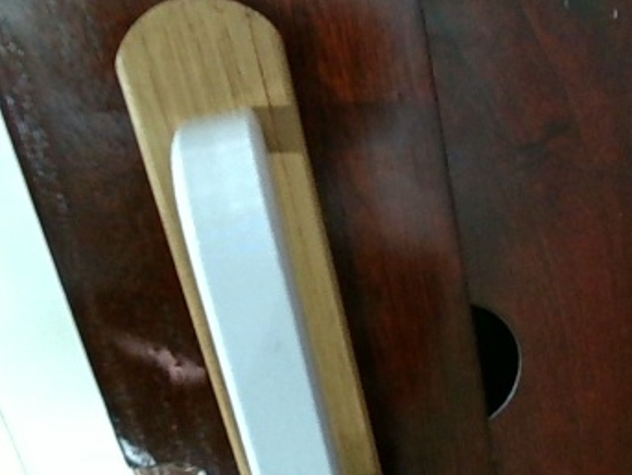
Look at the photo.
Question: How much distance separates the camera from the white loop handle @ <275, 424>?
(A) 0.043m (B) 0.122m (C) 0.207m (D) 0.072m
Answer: (B)

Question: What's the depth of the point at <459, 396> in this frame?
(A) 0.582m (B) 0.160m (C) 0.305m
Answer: (B)

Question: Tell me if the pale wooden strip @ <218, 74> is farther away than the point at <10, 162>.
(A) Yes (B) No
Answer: (B)

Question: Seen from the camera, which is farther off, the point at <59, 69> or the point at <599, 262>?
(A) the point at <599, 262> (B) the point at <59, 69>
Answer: (A)

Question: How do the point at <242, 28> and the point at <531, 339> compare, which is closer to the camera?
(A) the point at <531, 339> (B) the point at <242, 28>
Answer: (B)

